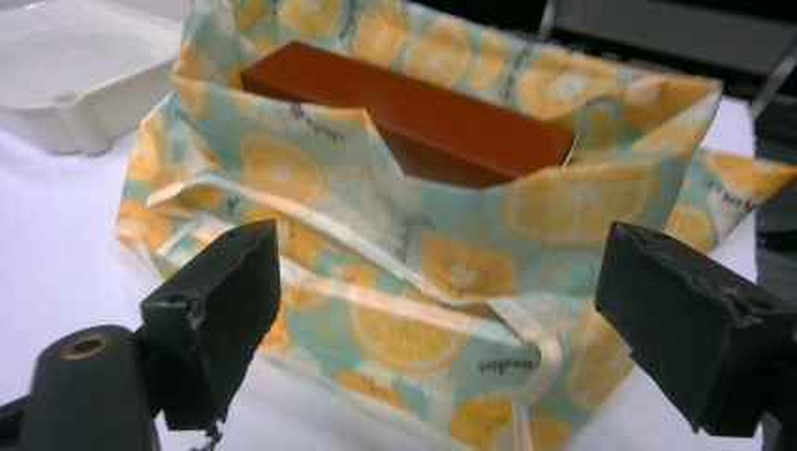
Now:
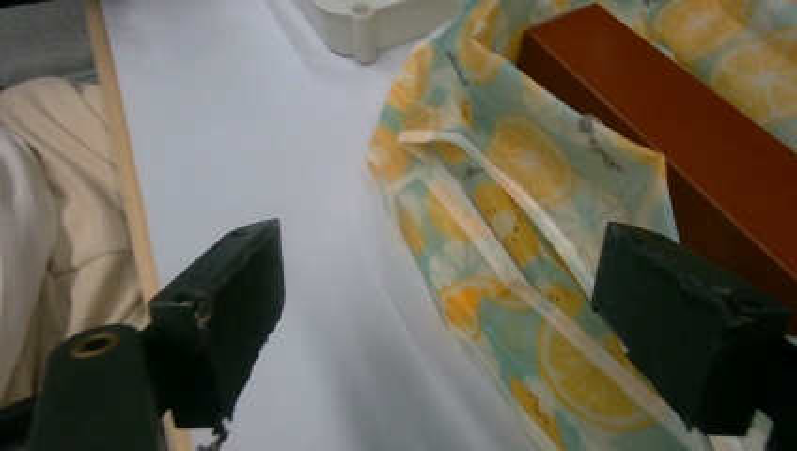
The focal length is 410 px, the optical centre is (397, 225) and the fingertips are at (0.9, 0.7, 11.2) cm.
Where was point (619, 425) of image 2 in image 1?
[446, 359]
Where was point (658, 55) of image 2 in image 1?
[360, 64]
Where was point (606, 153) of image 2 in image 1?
[324, 127]
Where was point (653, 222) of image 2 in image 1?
[382, 168]
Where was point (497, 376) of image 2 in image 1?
[318, 374]
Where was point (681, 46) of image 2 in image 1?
[377, 57]
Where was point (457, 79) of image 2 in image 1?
[190, 129]
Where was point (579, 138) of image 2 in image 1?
[299, 124]
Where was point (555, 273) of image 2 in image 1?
[342, 257]
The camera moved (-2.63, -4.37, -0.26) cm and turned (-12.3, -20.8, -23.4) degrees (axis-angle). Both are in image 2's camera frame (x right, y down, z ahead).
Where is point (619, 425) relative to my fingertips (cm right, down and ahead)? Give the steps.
In image 1: (446, 359)
Lens distortion: small
Corrected for the turn = (446, 359) rotated by (12.3, 20.8, 23.4) degrees = (555, 315)
Disparity in y = 315 - 425 = -110 px
Pixels from centre = 315 - 225 = 90 px
Depth = (focal length · move down - pixels from centre · move ahead) / disparity = (410 · (-4.37) - 90 · (-0.26)) / (-110) = (-1791.7 - (-23.4)) / (-110) = -1768.3 / (-110) = 16.1 cm
Right of the camera ≈ 8.8 cm
Down from the camera ≈ 8.0 cm
Offset = (right, down, depth) - fingertips = (8.8, 8.0, 16.1) - (0.9, 0.7, 11.2) = (7.9, 7.3, 4.9) cm
Between the fingers? no
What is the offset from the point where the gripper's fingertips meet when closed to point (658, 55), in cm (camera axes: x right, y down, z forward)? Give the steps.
In image 1: (360, 64)
Lens distortion: small
Corrected for the turn = (360, 64) rotated by (12.3, 20.8, 23.4) degrees = (616, -31)
Disparity in y = -31 - 55 = -86 px
Pixels from centre = -31 - 225 = -256 px
Depth = (focal length · move down - pixels from centre · move ahead) / disparity = (410 · (-4.37) - (-256) · (-0.26)) / (-86) = (-1791.7 - 66.56) / (-86) = -1858.26 / (-86) = 21.6 cm
Right of the camera ≈ 13.9 cm
Down from the camera ≈ -9.0 cm
Offset = (right, down, depth) - fingertips = (13.9, -9.0, 21.6) - (0.9, 0.7, 11.2) = (13.0, -9.7, 10.4) cm
Between the fingers? no
